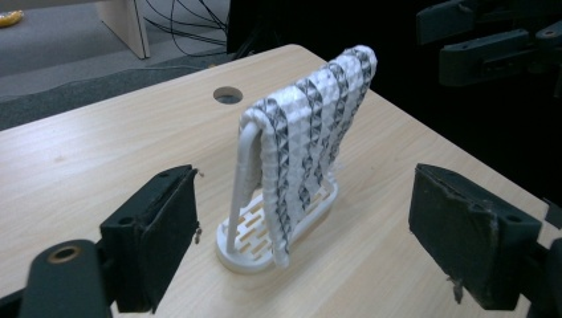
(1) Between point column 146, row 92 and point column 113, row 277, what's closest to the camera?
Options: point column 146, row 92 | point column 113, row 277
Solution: point column 113, row 277
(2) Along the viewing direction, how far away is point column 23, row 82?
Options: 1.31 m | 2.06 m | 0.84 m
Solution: 1.31 m
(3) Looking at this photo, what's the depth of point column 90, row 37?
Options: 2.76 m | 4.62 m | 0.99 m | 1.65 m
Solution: 1.65 m
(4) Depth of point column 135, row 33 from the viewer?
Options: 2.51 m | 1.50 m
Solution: 1.50 m
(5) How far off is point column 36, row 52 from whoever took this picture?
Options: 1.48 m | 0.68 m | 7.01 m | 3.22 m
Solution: 1.48 m
